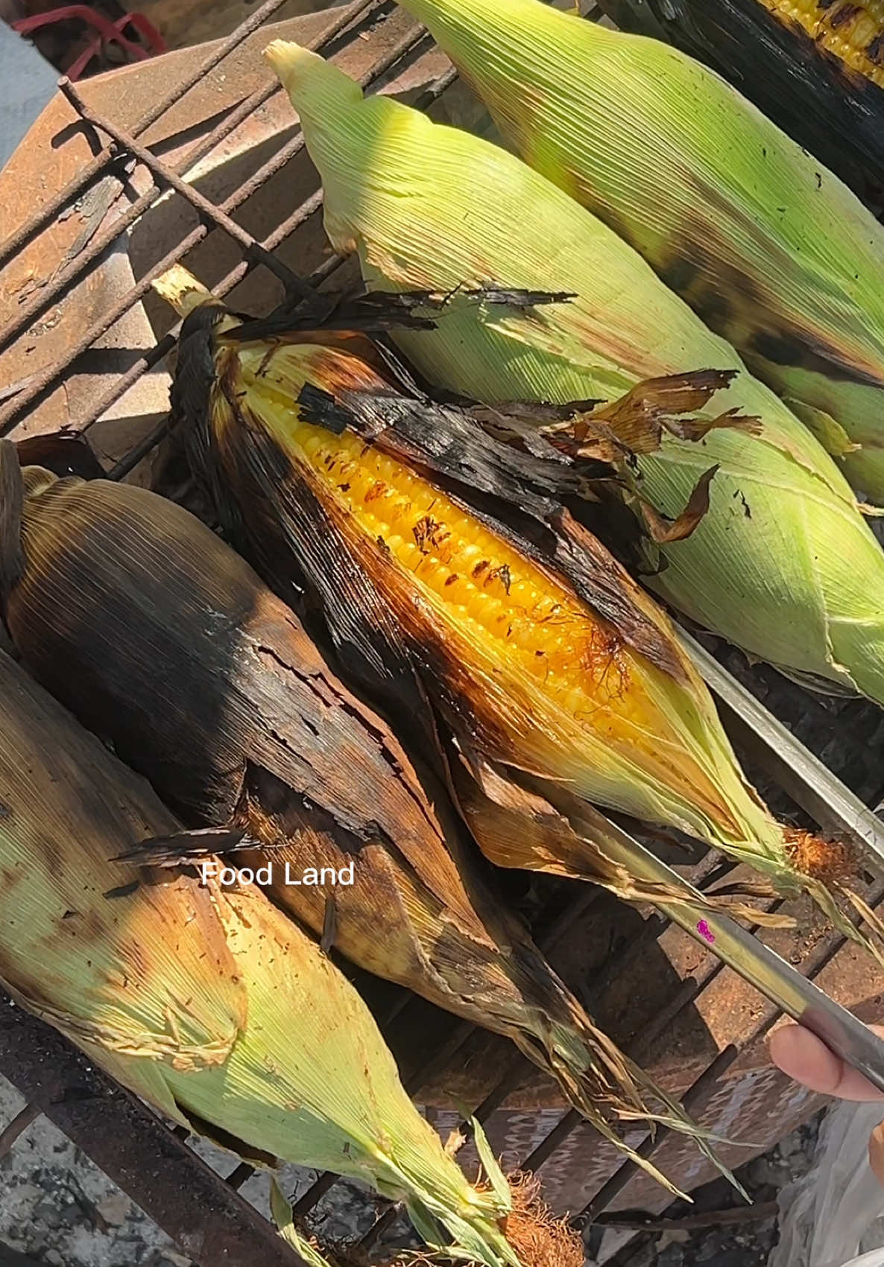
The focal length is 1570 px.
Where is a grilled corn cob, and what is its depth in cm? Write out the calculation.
Location: (467, 612)
Opposite edges: (178, 359), (858, 936)
Apparent size = √((858 - 178)² + (936 - 359)²) = 892 px
Real size ≈ 22.8 cm
Depth = focal length · real size / apparent size = 1570 · 22.8 / 892 = 40.1 cm
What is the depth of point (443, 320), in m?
0.42
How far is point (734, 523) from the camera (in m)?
0.41
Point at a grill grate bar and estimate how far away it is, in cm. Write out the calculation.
Location: (182, 189)
Opposite edges: (59, 85), (302, 290)
Apparent size = √((302 - 59)² + (290 - 85)²) = 318 px
Real size ≈ 9.7 cm
Depth = focal length · real size / apparent size = 1570 · 9.7 / 318 = 47.9 cm
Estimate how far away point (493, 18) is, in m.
0.43
